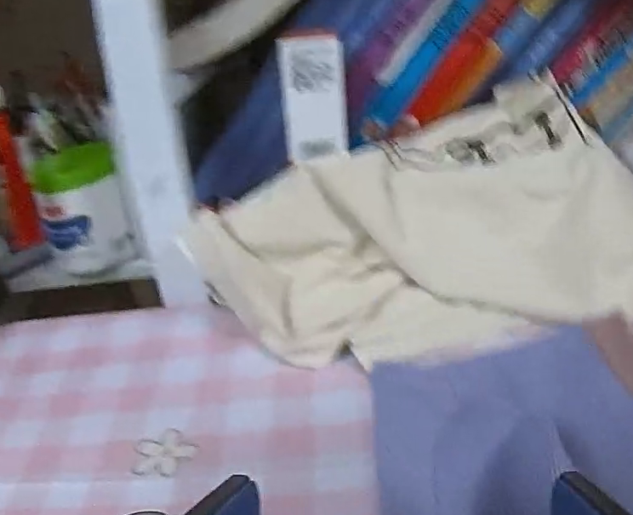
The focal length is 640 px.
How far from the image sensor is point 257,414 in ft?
1.22

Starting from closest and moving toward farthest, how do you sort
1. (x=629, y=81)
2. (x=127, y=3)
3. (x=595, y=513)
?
1. (x=595, y=513)
2. (x=127, y=3)
3. (x=629, y=81)

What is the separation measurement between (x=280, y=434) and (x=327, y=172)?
17.8cm

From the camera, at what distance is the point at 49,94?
630 mm

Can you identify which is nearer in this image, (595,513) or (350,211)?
(595,513)

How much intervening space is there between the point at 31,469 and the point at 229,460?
130 millimetres

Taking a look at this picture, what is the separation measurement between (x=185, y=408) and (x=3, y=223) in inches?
14.16

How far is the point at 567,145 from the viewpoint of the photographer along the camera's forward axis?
451mm

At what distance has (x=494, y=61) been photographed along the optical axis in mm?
479

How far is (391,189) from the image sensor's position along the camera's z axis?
44.0cm

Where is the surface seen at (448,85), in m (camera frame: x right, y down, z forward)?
(0.102, -0.139, 0.490)

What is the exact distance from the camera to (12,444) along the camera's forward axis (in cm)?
36.9

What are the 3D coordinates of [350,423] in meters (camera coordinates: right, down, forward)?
(0.019, 0.094, 0.353)

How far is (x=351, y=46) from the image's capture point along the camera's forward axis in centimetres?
48.7

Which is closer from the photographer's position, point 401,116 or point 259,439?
point 259,439

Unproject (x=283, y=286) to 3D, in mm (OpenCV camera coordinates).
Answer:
(-22, 19, 429)

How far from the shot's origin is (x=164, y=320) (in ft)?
1.57

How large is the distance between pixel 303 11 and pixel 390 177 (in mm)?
162

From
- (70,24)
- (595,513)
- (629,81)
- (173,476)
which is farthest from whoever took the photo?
(70,24)

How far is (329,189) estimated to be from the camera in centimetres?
43.0

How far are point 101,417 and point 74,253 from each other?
0.21 metres

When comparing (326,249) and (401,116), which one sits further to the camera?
(401,116)

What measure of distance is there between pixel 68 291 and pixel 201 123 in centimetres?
19.7
